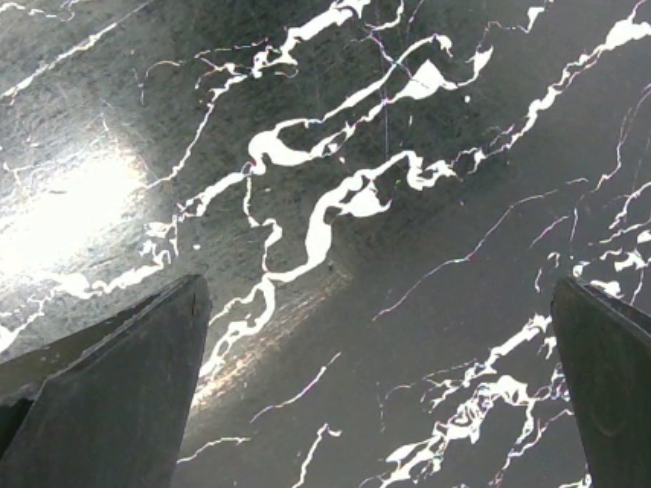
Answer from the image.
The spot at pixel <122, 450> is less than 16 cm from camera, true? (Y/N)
Y
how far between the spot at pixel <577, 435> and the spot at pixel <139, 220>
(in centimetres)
Roughly 26.9 cm.
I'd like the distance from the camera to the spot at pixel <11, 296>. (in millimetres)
Roughly 261 mm from the viewpoint.
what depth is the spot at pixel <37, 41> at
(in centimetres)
23.5 cm, roughly.
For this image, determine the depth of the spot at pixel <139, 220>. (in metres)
Roughly 0.262 m from the viewpoint.
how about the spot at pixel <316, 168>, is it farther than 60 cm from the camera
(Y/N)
N
